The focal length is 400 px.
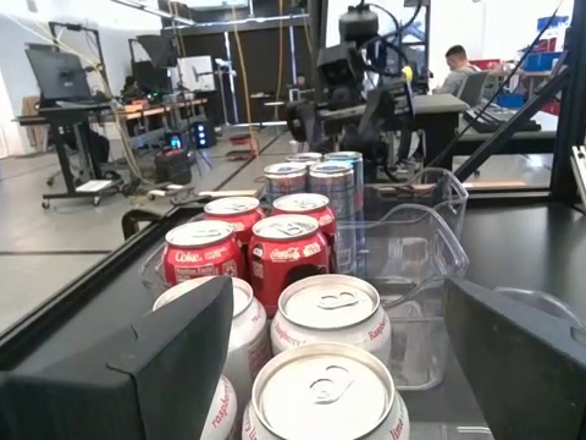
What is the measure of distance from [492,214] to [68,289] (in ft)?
2.018

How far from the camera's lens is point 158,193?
13.463 feet

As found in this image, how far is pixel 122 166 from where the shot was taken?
4.206 m

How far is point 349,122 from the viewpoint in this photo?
0.548 metres

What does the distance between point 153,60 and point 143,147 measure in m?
0.913

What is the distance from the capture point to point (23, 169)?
5027 mm

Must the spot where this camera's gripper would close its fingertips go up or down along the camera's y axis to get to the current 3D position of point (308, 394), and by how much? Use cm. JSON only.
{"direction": "down", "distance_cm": 4.8}

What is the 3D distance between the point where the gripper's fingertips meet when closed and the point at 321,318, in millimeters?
91

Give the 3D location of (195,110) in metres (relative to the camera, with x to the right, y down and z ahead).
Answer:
(-1.119, -1.264, 4.640)

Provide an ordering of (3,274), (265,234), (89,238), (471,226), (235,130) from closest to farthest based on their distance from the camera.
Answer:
(265,234) → (471,226) → (3,274) → (89,238) → (235,130)

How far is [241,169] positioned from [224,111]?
2.605 feet

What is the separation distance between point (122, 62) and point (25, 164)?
1.762 meters

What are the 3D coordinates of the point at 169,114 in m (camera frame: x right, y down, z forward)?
(-1.369, -1.169, 4.449)

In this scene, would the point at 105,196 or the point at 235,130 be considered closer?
the point at 105,196

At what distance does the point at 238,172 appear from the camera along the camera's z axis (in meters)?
4.340

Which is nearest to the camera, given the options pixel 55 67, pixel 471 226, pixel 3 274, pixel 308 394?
pixel 308 394

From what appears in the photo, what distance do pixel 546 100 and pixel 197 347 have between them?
80.8 centimetres

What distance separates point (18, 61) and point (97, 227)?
2780 millimetres

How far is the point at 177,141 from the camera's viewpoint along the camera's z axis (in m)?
4.468

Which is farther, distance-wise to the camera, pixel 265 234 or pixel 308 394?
pixel 265 234

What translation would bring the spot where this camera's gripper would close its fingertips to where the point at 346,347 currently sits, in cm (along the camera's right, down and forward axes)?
(0.8, 3.4, 5.9)

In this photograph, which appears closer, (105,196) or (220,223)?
(220,223)

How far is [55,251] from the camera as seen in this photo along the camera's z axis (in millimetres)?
2966

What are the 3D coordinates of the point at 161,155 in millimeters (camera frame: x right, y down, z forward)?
(-1361, -665, 4178)

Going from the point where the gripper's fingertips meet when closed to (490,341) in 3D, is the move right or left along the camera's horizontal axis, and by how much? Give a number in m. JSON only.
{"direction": "right", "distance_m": 0.030}

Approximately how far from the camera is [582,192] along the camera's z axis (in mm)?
614

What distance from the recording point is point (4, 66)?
4.618 metres
